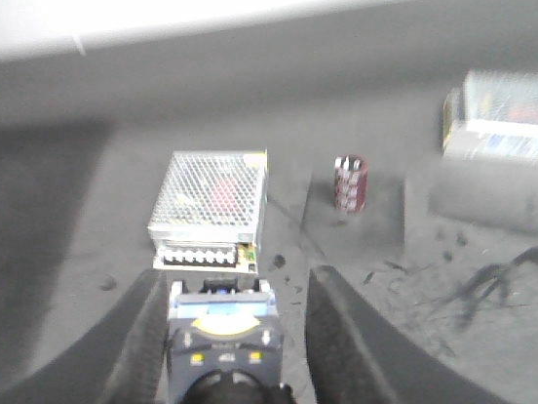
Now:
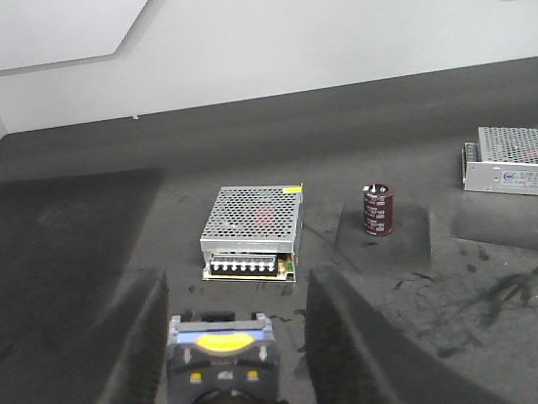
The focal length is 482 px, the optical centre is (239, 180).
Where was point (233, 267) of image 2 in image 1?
[189, 259]
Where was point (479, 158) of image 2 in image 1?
[463, 115]
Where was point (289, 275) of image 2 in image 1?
[251, 266]
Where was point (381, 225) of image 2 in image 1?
[353, 202]
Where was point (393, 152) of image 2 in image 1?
[369, 104]
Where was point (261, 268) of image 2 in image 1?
[220, 260]
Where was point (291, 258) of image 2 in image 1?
[253, 246]
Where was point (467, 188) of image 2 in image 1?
[448, 154]
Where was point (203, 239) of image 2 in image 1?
[154, 227]
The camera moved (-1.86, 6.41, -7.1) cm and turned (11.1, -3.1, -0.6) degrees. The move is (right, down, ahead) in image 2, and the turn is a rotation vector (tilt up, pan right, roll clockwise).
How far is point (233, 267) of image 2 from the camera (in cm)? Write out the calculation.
Match in image 1: (189, 259)
Lens distortion: small
With the camera's turn undone = (189, 259) rotated by (-11.1, 3.1, 0.6) degrees = (212, 358)
Parallax in y = 358 - 267 = 91 px
Pixels from centre = 358 - 180 = 178 px
Depth = (focal length × move down - pixels from centre × move ahead) / parallax = (482 × 6.41 - 178 × (-7.1)) / 91 = (3089.62 - (-1263.8)) / 91 = 4353.42 / 91 = 47.8 cm
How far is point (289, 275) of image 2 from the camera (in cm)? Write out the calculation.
Match in image 1: (251, 266)
Lens distortion: small
With the camera's turn undone = (251, 266) rotated by (-11.1, 3.1, 0.6) degrees = (277, 368)
Parallax in y = 368 - 275 = 93 px
Pixels from centre = 368 - 180 = 188 px
Depth = (focal length × move down - pixels from centre × move ahead) / parallax = (482 × 6.41 - 188 × (-7.1)) / 93 = (3089.62 - (-1334.8)) / 93 = 4424.42 / 93 = 47.6 cm
